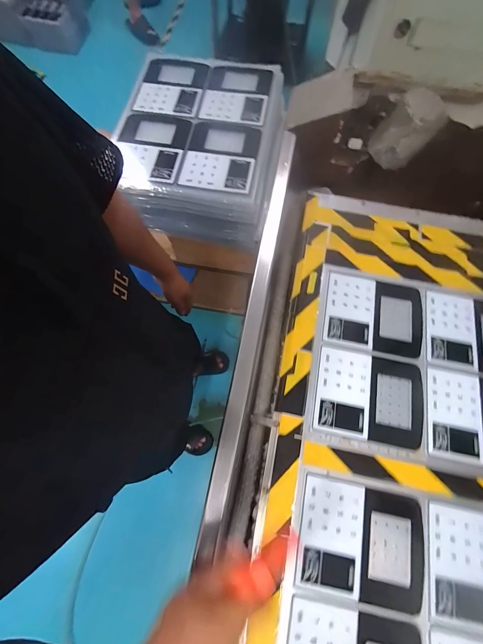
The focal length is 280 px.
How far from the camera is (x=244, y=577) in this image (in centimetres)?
28.0

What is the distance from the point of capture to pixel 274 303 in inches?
22.04

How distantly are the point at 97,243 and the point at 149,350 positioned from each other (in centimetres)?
17.8

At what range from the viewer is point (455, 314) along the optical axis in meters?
0.55

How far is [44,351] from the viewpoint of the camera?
42.5 centimetres

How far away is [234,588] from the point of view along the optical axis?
0.27 metres

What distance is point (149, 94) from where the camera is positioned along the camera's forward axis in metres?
0.66

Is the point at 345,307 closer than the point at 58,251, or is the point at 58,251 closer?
the point at 58,251

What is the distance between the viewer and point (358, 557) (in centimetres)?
41.6

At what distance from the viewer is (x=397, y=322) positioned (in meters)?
0.54

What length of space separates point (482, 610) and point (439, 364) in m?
0.35

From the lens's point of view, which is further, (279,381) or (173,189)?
(173,189)

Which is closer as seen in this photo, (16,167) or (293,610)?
(16,167)

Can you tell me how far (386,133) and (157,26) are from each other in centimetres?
236.2

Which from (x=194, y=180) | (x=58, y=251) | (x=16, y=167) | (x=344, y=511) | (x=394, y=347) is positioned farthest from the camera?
(x=194, y=180)

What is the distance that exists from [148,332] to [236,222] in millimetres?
305

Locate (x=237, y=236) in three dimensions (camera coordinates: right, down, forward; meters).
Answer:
(-0.009, -0.193, 0.639)

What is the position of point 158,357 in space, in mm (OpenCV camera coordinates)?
(-135, 59, 466)

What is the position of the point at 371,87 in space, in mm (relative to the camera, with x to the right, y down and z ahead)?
(272, -491, 595)

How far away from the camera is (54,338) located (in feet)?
1.40

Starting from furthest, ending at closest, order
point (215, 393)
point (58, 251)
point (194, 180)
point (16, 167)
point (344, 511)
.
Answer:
point (215, 393) > point (194, 180) > point (344, 511) > point (58, 251) > point (16, 167)

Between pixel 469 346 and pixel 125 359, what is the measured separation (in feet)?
2.00

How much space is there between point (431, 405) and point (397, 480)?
0.461 ft
